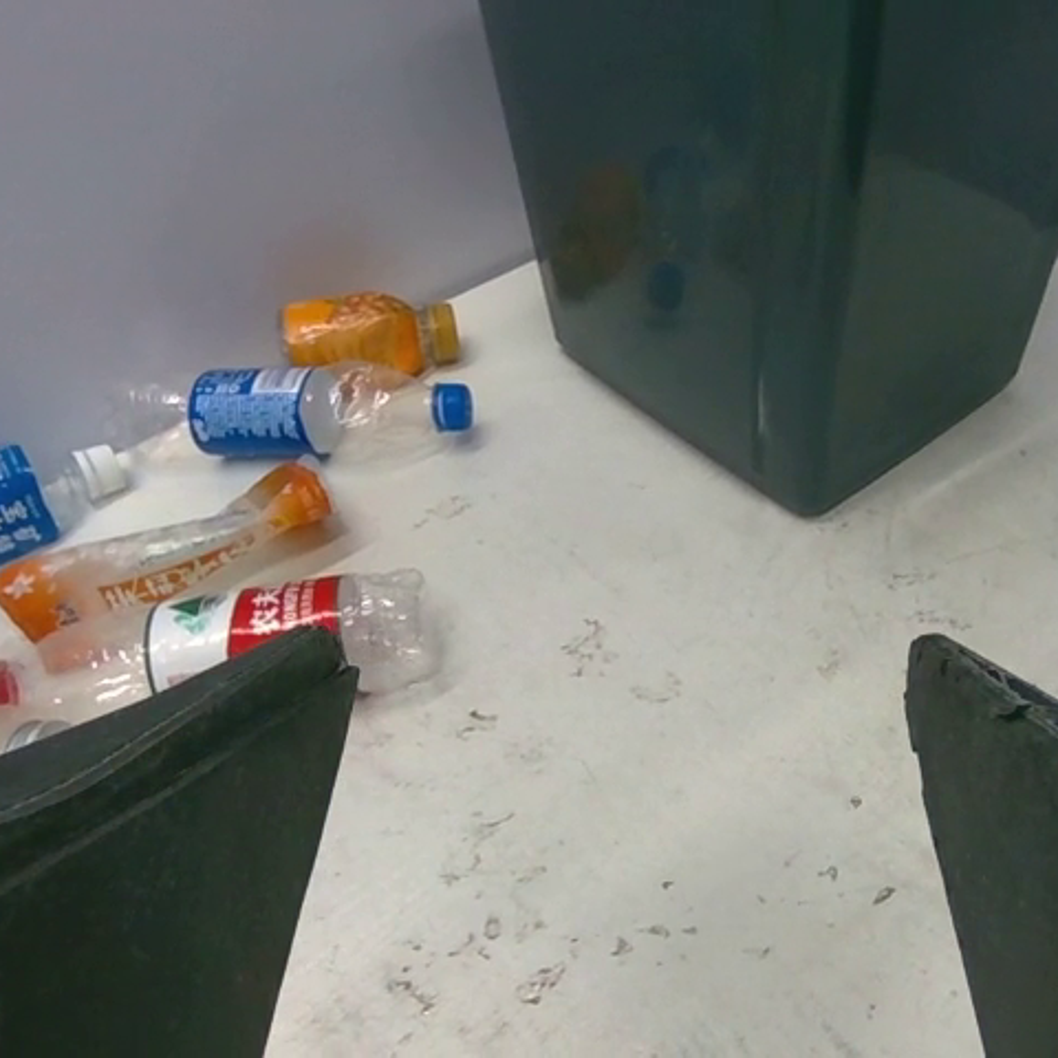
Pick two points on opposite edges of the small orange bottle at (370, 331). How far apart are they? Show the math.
True size ≈ 11.6 cm
Endpoints: (284, 324), (459, 340)
Size in the image = √((459 − 284)² + (340 − 324)²) = 176 px
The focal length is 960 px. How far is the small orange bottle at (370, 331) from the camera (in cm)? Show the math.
Depth = focal length × true size ÷ size in the image = 960 × 11.6 ÷ 176 = 63.3 cm
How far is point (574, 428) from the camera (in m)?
0.632
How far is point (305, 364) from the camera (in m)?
0.636
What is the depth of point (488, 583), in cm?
54.2
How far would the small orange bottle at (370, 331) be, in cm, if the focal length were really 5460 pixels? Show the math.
Depth = focal length × true size ÷ size in the image = 5460 × 11.6 ÷ 176 = 359.9 cm
